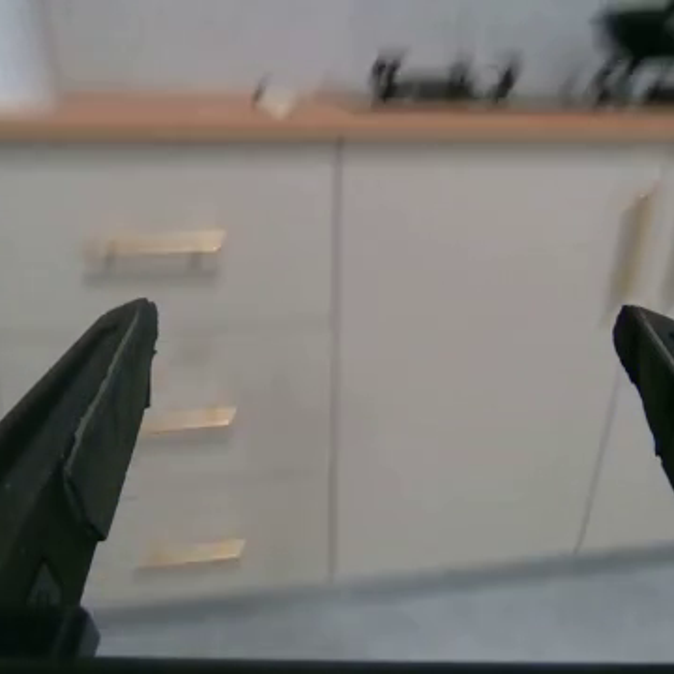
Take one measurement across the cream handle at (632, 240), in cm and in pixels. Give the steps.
True span ≈ 16.2 cm
Edge pixels: (616, 307), (645, 191)
Apparent span = sqrt((645 - 616)^2 + (307 - 191)^2) = 120 px
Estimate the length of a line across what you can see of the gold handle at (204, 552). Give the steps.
True span ≈ 14.7 cm
Edge pixels: (144, 559), (243, 549)
Apparent span = sqrt((243 - 144)^2 + (559 - 549)^2) = 100 px
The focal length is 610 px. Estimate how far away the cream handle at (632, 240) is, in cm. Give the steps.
Distance = focal length * true span / apparent span = 610 * 16.2 / 120 = 82.3 cm
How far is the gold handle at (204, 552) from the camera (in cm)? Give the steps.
Distance = focal length * true span / apparent span = 610 * 14.7 / 100 = 89.7 cm
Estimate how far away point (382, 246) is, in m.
0.745
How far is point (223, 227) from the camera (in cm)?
69.7
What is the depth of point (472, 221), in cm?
75.0
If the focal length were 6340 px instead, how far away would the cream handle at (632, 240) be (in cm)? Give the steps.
Distance = focal length * true span / apparent span = 6340 * 16.2 / 120 = 855.9 cm
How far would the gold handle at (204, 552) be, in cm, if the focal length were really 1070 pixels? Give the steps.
Distance = focal length * true span / apparent span = 1070 * 14.7 / 100 = 157.3 cm
